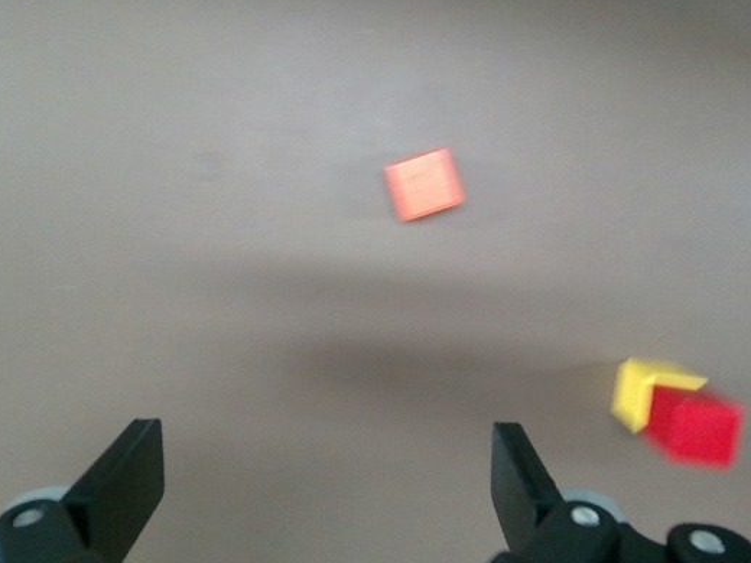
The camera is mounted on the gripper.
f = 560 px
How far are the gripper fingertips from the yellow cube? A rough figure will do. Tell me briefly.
Distance from the fingertips to the yellow cube: 43 cm.

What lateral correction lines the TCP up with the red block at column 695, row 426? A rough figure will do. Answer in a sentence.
The side offset from the fingertips to the red block at column 695, row 426 works out to 27 cm right.

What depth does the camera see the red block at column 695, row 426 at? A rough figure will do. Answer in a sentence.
The camera's distance to the red block at column 695, row 426 comes out to 44 cm.

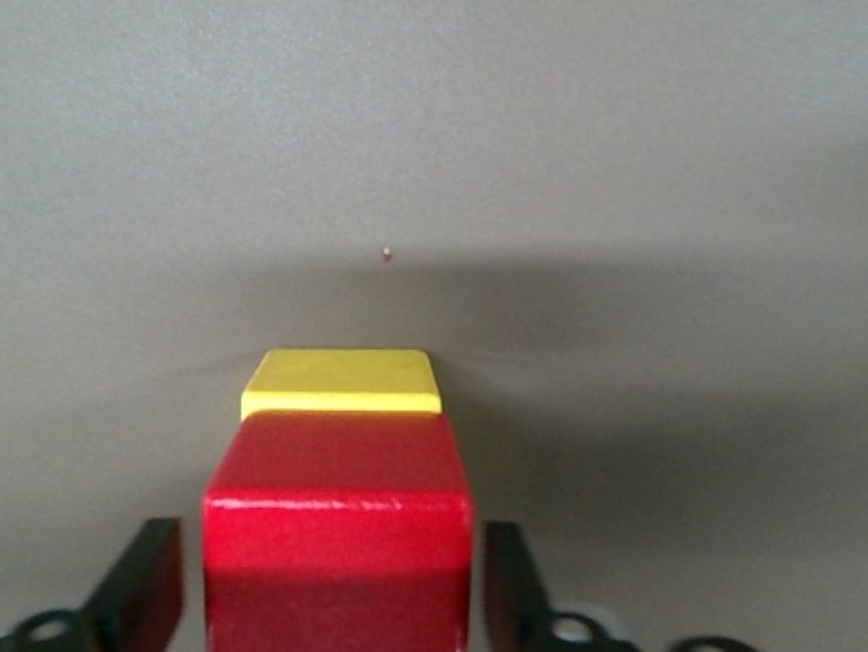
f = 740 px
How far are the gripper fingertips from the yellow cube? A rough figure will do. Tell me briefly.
Distance from the fingertips to the yellow cube: 4 cm.

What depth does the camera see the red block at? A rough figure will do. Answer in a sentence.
The camera's distance to the red block comes out to 13 cm.

